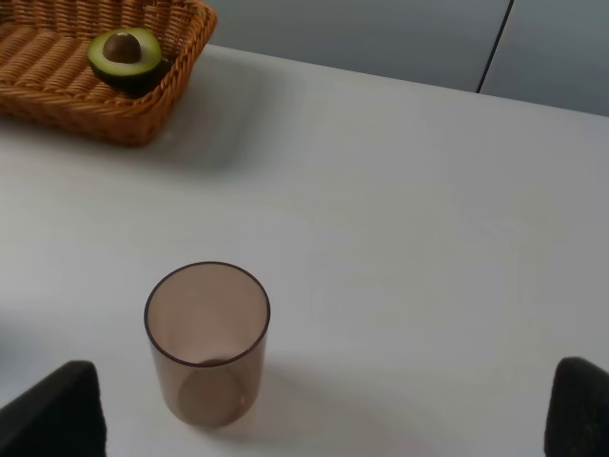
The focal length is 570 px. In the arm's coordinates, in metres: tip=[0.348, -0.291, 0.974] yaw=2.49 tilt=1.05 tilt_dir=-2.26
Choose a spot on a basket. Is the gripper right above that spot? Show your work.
Basket: pixel (36, 97)
Going straight down, the gripper lands: below the picture
Offset right in the picture ≈ -0.208 m
Offset up in the picture ≈ 0.328 m
Picture right, in the arm's axes = (cos(yaw), sin(yaw)) = (cos(2.49), sin(2.49)) = (-0.795, 0.606)
Picture up, in the arm's axes = (-sin(yaw), cos(yaw)) = (-0.606, -0.795)
Move = offset right * picture right + offset up * picture up = -0.208 * (-0.795, 0.606) + 0.328 * (-0.606, -0.795) = (-0.033, -0.387) m
Target = tip + move = (0.348, -0.291) + (-0.033, -0.387) = (0.315, -0.678) m
Distance to move = sqrt((-0.033)^2 + (-0.387)^2) = 0.388 m
Lined up (within 0.02 m)? 0.388 >= 0.02, so no
